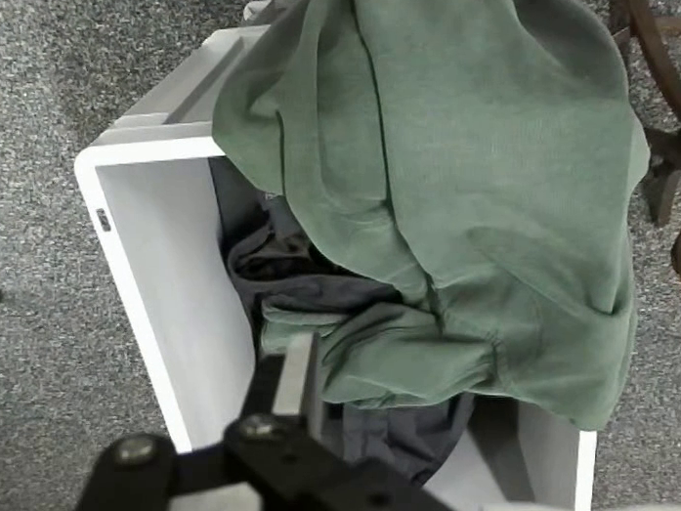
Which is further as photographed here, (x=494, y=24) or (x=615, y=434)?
(x=615, y=434)

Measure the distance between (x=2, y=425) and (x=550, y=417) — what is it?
1368mm

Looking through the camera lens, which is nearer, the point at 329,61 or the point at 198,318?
the point at 329,61

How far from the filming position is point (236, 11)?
1140mm

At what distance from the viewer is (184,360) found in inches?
24.58

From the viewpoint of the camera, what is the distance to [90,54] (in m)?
1.19

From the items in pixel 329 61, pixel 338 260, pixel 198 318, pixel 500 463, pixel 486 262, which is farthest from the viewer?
pixel 500 463

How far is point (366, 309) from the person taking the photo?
75.9 centimetres

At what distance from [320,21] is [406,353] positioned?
13.29 inches

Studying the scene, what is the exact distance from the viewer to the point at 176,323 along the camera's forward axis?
2.017 ft

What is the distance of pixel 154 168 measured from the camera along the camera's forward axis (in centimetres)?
59.1

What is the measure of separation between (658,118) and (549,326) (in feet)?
2.58

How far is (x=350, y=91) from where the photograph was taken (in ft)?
1.49

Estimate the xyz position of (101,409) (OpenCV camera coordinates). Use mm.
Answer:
(-555, 361, 1573)

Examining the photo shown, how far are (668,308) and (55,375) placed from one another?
1353 mm

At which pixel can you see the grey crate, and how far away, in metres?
(171, 256), 0.617 metres

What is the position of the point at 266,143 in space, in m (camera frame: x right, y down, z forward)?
(-0.051, -0.077, 0.466)

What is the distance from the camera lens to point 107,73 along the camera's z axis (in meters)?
1.20
